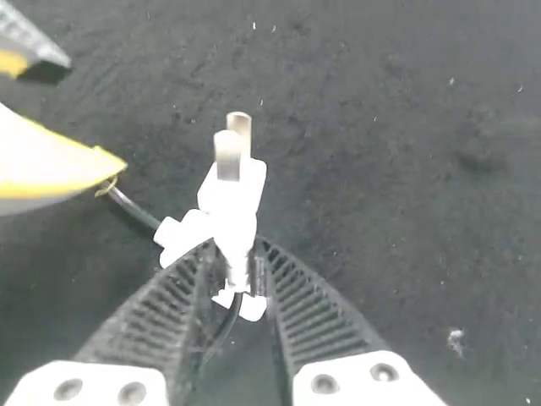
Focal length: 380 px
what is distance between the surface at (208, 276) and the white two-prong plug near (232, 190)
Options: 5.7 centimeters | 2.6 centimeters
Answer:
2.6 centimeters
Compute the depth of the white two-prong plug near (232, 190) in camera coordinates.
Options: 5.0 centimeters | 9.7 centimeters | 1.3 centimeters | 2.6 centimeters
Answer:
9.7 centimeters
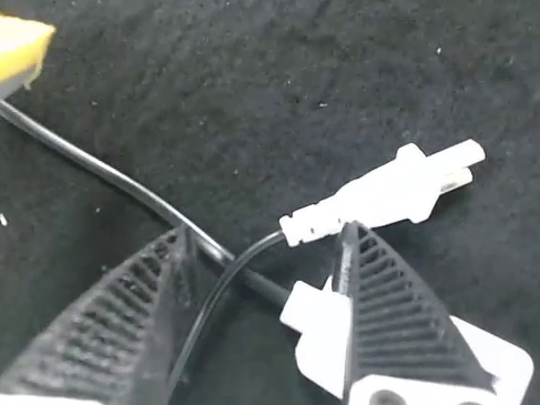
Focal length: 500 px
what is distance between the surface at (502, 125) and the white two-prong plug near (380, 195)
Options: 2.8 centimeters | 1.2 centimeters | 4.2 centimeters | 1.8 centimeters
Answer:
4.2 centimeters
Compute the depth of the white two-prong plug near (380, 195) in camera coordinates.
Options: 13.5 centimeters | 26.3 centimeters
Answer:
13.5 centimeters
